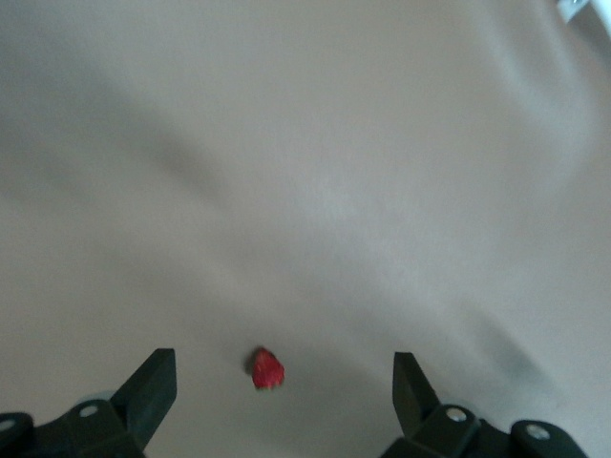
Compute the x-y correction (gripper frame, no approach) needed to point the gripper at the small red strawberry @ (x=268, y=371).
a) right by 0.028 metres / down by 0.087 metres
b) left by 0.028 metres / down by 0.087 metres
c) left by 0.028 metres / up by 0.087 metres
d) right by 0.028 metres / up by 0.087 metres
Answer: b)
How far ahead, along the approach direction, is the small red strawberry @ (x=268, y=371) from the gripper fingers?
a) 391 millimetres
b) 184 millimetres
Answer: b)
